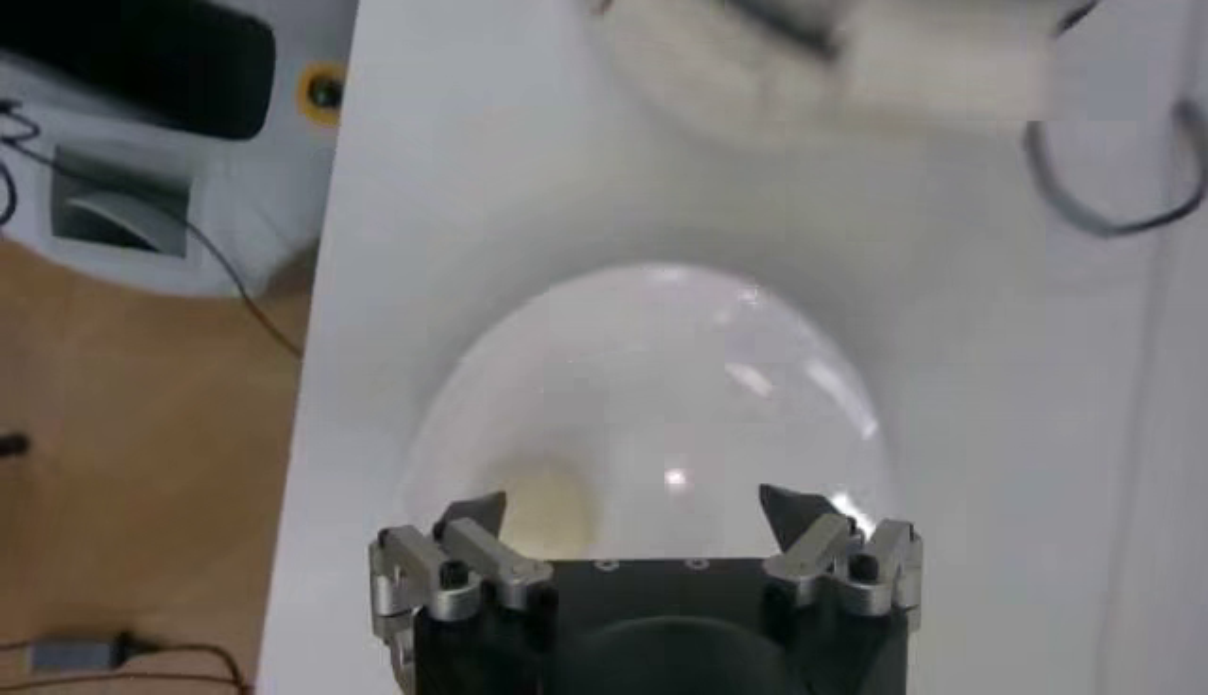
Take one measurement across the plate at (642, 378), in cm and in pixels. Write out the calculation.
Real size ≈ 28.3 cm
Opposite edges: (427, 411), (874, 411)
Size in the image = 874 − 427 = 447 px
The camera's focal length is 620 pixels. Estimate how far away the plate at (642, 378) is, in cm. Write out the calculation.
Depth = focal length × real size ÷ size in the image = 620 × 28.3 ÷ 447 = 39.3 cm
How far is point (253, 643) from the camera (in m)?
1.105
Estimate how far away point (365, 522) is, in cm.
38.4
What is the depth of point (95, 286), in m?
1.060
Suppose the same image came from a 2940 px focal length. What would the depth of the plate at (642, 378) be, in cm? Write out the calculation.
Depth = focal length × real size ÷ size in the image = 2940 × 28.3 ÷ 447 = 186.1 cm
